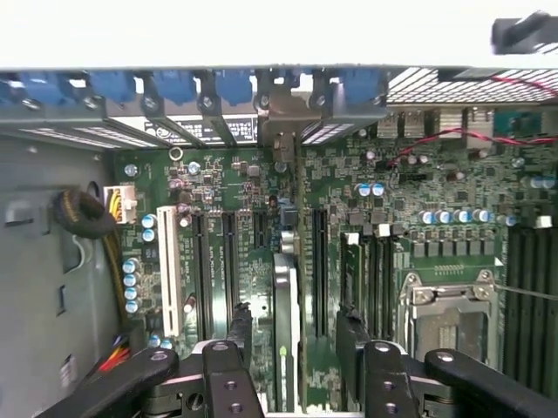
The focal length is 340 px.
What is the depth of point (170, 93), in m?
0.112
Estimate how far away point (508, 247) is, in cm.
24.9
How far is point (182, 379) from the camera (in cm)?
8.9
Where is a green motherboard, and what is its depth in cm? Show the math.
Pixel: (388, 235)
Endpoints: (136, 289), (508, 256)
Size in the image = √((508 − 136)² + (289 − 256)²) = 373 px
True size ≈ 26.7 cm
Distance = focal length × true size ÷ size in the image = 340 × 26.7 ÷ 373 = 24.3 cm
